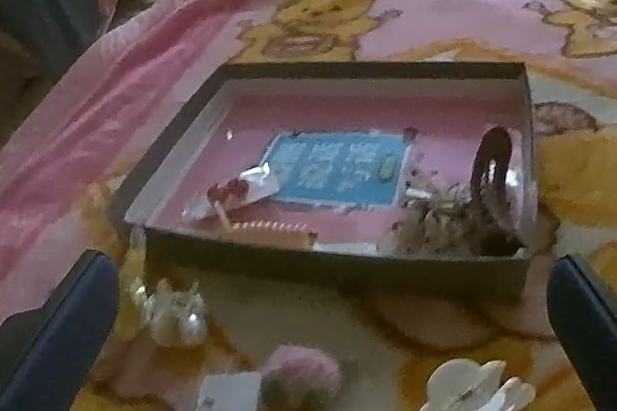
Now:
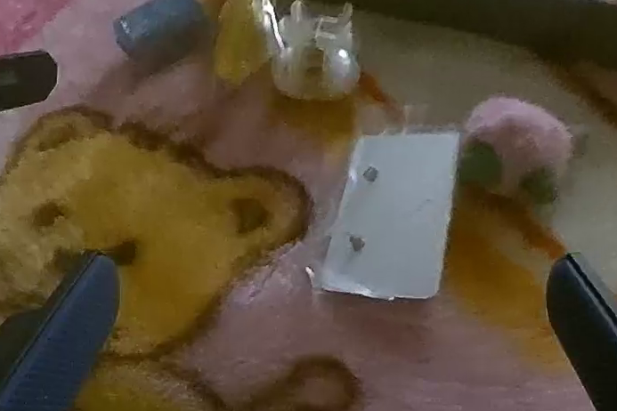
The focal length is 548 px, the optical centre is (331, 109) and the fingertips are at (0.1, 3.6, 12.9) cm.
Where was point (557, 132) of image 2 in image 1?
[322, 366]
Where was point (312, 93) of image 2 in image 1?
[179, 344]
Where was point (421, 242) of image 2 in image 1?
out of view
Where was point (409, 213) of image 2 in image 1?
out of view
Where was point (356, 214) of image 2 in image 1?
out of view
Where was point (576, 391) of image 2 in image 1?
out of view
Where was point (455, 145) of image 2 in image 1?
[259, 380]
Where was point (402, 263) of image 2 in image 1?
out of view
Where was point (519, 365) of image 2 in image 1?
out of view
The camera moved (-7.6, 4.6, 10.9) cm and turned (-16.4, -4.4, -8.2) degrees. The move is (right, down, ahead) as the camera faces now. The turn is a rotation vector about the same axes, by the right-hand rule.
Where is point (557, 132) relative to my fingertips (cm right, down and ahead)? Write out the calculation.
Match in image 1: (322, 366)
Lens distortion: too large to triangulate
Depth ~ 18.3 cm
Right of the camera ~ 8.0 cm
Down from the camera ~ 0.8 cm
From the fingertips = (right, down, depth) - fingertips = (8.0, 0.8, 18.3) - (0.1, 3.6, 12.9) = (7.9, -2.8, 5.4) cm
Between the fingers? no
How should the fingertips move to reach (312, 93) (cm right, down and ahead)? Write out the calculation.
Match in image 1: (179, 344)
Lens distortion: too large to triangulate
Depth ~ 23.0 cm
Right of the camera = (x - centre x) * depth / focal length = (312 - 331) * 23.0 / 548 = -0.8 cm
Down from the camera = (y - centre y) * depth / focal length = (93 - 109) * 23.0 / 548 = -0.7 cm
From the fingertips = (right, down, depth) - fingertips = (-0.8, -0.7, 23.0) - (0.1, 3.6, 12.9) = (-0.9, -4.3, 10.1) cm
Between the fingers? no
